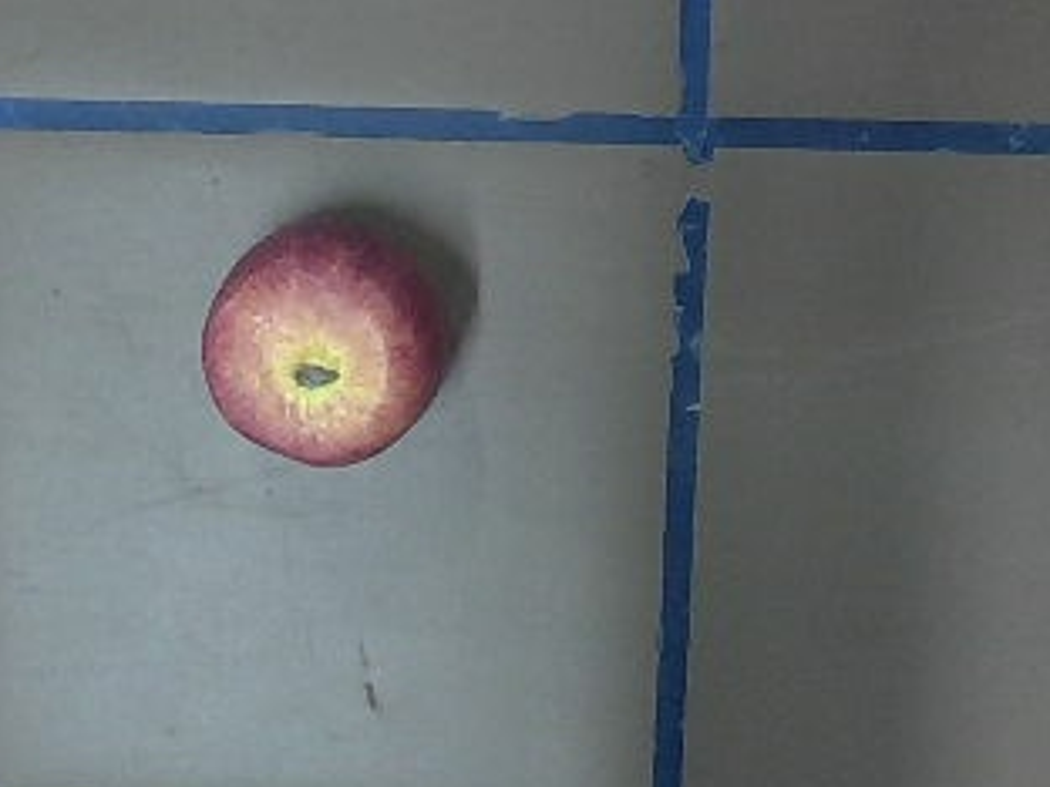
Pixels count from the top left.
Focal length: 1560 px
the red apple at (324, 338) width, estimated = 7.0 centimeters
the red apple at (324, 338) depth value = 45.2 centimeters
